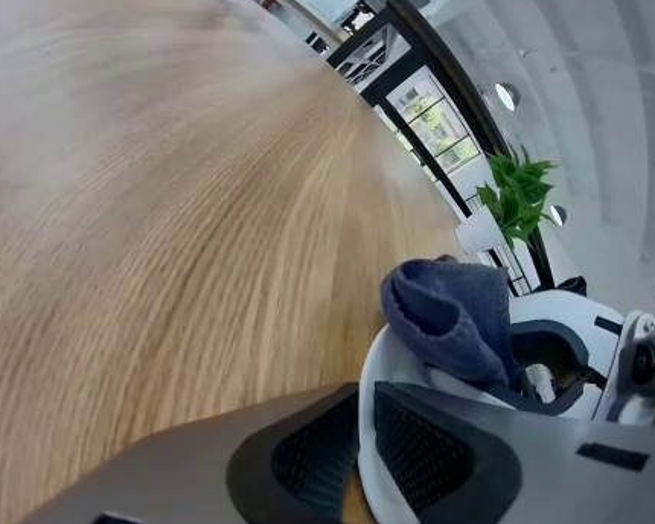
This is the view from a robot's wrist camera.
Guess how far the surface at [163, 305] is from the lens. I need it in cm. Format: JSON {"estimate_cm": 7.1}
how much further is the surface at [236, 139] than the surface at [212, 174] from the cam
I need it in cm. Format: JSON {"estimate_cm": 2.3}
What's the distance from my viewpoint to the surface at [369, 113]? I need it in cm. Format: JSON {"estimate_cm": 43.7}
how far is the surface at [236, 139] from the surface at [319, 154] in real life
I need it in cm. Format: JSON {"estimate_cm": 8.1}
